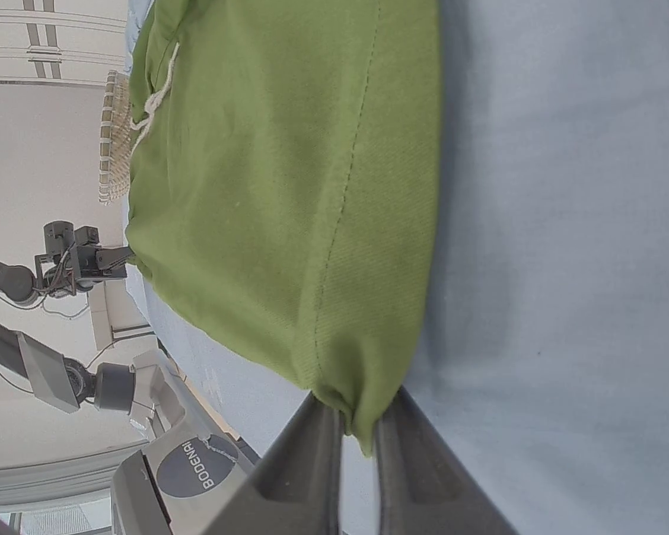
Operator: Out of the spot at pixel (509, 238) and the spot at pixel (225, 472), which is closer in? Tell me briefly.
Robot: That would be the spot at pixel (509, 238).
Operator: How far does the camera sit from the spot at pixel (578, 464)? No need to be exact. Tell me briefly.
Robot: About 50 millimetres.
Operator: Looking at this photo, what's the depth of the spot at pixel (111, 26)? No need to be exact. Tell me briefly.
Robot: Depth: 1206 millimetres.
